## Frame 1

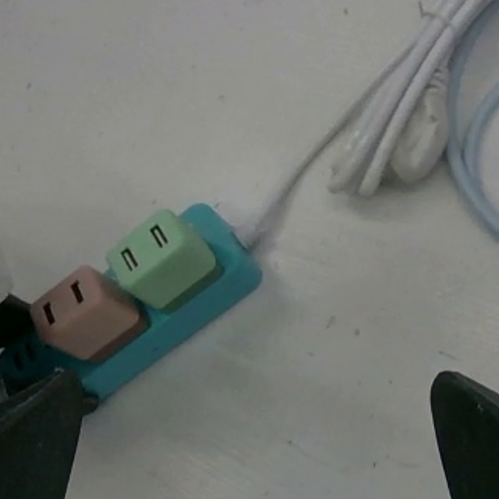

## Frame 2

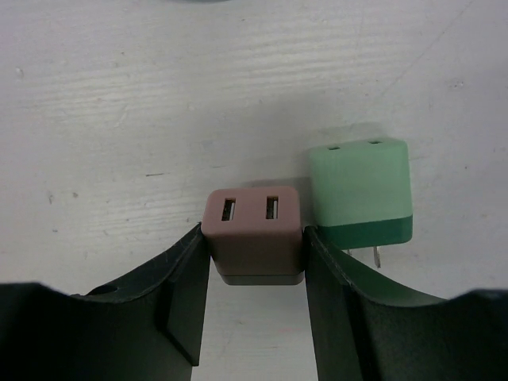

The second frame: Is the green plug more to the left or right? Right.
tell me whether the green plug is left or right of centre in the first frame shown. Left.
